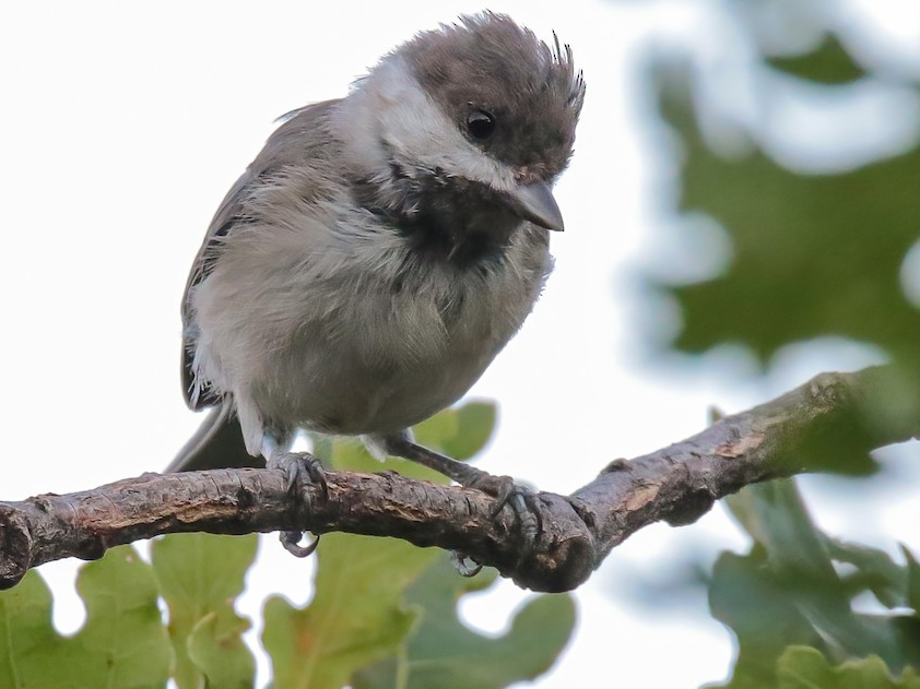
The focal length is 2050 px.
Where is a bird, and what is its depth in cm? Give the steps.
Pixel: (380, 251)
Endpoints: (214, 467), (553, 35)
Size in pixels = √((553 − 214)² + (467 − 35)²) = 549 px
Actual size ≈ 7.4 cm
Distance = focal length × actual size / size in pixels = 2050 × 7.4 / 549 = 27.6 cm
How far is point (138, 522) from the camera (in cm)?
20.1
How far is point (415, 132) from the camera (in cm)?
27.4
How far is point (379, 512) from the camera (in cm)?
21.9
